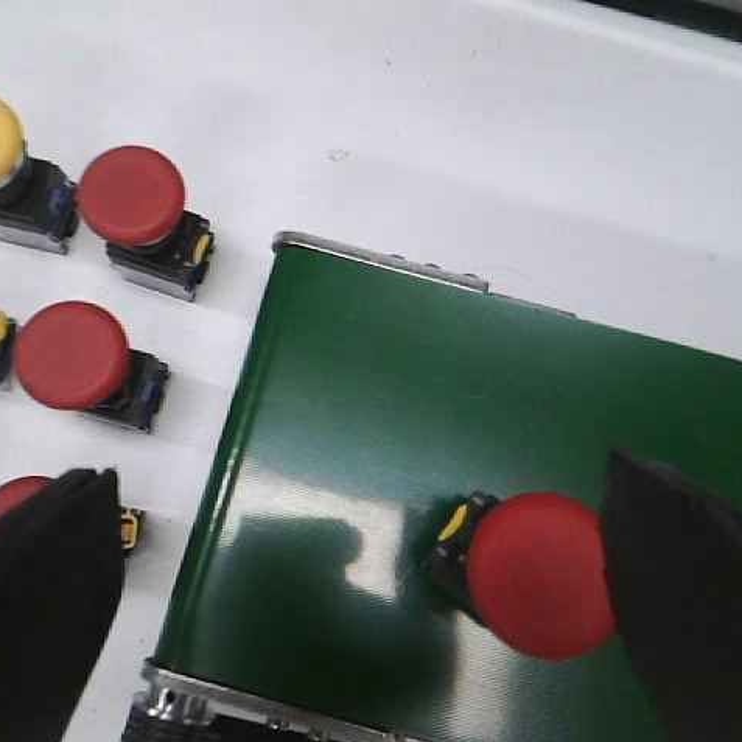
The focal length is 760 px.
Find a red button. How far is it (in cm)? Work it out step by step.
Location: (131, 190)
Edges: (78, 196), (184, 196)
Span in the image = 184 − 78 = 106 px
True span ≈ 3.7 cm
Distance from the camera = focal length × true span / span in the image = 760 × 3.7 / 106 = 26.5 cm
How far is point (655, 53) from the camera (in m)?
0.38
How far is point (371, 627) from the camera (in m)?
0.24
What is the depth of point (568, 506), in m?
0.19
